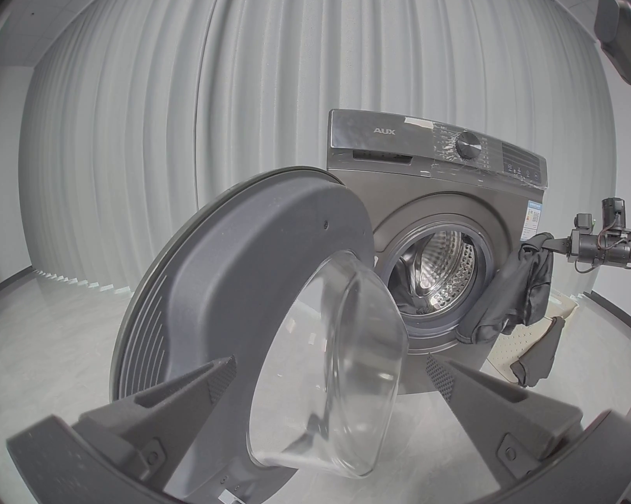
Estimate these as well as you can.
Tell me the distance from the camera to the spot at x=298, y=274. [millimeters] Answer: 154mm.
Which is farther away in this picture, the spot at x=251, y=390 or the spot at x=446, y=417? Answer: The spot at x=446, y=417.
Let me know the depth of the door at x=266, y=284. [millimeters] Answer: 122mm.
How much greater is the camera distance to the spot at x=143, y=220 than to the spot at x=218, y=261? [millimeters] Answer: 886mm.
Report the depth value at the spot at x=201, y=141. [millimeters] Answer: 821mm.
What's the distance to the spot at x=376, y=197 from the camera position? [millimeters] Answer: 404mm.
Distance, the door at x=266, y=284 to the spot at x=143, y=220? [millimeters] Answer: 1327mm.
